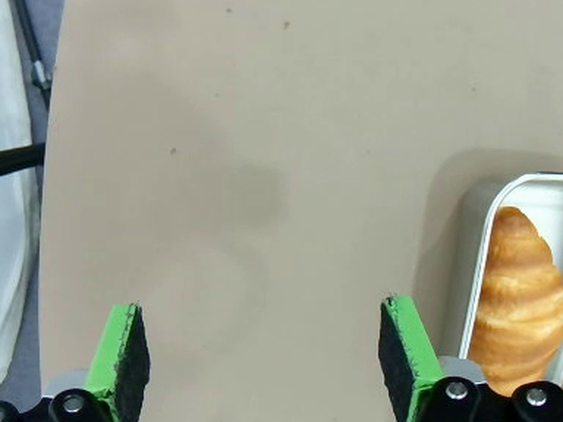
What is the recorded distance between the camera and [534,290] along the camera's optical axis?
0.926ft

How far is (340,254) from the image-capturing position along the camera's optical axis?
0.319 meters

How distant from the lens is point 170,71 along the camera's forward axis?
293mm

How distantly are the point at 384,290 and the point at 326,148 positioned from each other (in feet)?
0.316

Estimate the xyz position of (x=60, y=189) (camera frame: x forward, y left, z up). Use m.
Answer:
(0.302, 0.133, 0.012)

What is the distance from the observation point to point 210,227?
1.022ft

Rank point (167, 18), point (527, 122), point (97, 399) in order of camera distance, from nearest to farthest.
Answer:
point (97, 399)
point (167, 18)
point (527, 122)

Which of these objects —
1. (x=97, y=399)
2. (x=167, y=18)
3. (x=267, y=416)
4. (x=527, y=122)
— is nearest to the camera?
(x=97, y=399)

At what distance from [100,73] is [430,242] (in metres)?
0.223

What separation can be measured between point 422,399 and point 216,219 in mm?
219

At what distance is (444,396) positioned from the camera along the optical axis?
98 mm

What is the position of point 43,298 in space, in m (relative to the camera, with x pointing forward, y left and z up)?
(0.315, 0.152, -0.057)

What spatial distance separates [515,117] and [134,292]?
261 mm

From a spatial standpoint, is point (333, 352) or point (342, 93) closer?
point (342, 93)

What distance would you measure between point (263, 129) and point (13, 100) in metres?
1.099

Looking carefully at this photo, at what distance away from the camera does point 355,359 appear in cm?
33.3

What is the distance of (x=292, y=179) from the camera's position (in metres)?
0.309

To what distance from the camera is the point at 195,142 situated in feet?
0.989

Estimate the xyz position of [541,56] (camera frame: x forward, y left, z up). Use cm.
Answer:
(30.2, -16.7, 9.7)

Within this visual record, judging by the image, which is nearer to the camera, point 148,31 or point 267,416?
point 148,31

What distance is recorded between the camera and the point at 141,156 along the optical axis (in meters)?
0.301

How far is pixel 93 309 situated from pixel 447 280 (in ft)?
0.739

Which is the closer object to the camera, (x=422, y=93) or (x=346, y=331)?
(x=422, y=93)
